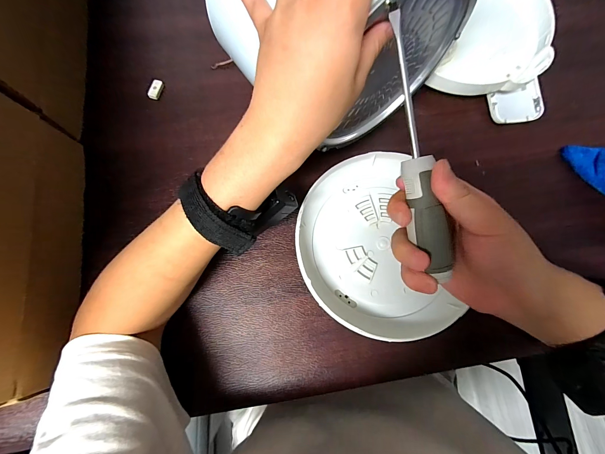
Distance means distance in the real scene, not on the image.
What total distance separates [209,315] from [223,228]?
15.3cm

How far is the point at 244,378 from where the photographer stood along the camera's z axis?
29.8 centimetres

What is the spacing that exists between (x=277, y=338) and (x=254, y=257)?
0.093 meters

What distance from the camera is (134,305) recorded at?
0.219 metres

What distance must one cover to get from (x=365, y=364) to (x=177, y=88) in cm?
42.4

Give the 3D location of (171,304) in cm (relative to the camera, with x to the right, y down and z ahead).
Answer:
(-11.2, 6.7, 24.2)

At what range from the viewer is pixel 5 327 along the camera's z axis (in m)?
0.228

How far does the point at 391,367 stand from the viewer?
1.008 feet

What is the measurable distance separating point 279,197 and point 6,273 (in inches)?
9.09

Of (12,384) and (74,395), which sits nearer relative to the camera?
(74,395)

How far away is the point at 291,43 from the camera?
172mm

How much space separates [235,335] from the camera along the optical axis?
0.308 metres

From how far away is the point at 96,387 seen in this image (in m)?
0.198

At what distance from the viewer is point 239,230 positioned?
0.683ft

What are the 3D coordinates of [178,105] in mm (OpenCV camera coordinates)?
(-168, -165, 383)

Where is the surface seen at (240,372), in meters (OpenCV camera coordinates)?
(-0.065, 0.154, 0.299)

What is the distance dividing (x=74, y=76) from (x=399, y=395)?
0.573 m

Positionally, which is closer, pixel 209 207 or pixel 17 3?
pixel 209 207

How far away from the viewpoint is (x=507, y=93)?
14.91 inches

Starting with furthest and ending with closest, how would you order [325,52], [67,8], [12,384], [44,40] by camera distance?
[67,8]
[44,40]
[12,384]
[325,52]

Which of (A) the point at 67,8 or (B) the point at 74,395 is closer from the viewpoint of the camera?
(B) the point at 74,395

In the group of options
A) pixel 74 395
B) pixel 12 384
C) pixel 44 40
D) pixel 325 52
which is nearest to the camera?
pixel 325 52

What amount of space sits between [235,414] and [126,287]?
0.355m
